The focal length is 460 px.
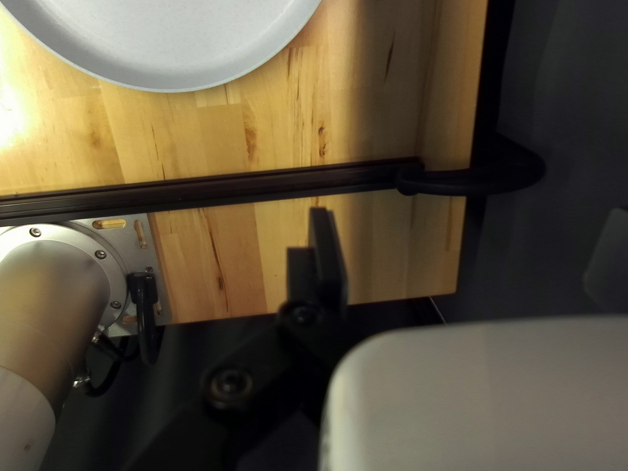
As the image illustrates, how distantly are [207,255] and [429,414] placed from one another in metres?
0.370

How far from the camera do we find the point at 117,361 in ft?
1.408

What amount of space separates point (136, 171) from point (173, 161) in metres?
0.032

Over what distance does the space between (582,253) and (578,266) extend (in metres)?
0.014

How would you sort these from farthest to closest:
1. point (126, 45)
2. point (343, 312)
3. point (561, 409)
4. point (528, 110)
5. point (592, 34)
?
1. point (528, 110)
2. point (592, 34)
3. point (126, 45)
4. point (343, 312)
5. point (561, 409)

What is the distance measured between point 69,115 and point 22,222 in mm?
104

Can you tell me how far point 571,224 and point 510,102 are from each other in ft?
0.442

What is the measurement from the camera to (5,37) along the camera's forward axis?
1.029 feet

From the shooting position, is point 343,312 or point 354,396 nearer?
point 354,396

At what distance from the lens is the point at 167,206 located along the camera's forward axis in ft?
1.232

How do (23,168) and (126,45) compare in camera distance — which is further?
(23,168)

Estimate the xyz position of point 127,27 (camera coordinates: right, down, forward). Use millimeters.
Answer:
(-133, -148, 318)

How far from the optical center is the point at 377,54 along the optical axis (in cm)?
35.8

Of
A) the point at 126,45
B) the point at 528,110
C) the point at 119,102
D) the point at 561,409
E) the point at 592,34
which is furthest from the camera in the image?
the point at 528,110

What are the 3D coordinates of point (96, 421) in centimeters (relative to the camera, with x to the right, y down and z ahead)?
(-23.4, 20.0, 47.9)

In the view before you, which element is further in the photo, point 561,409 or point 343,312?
point 343,312

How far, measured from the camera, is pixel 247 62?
0.331 metres

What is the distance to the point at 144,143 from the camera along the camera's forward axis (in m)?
0.364

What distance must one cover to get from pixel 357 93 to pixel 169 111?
149 millimetres

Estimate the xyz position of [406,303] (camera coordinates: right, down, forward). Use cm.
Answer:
(9.9, 7.4, 51.1)

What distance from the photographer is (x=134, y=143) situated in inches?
14.29

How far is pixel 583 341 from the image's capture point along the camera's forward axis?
0.078m

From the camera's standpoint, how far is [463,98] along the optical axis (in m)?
0.384
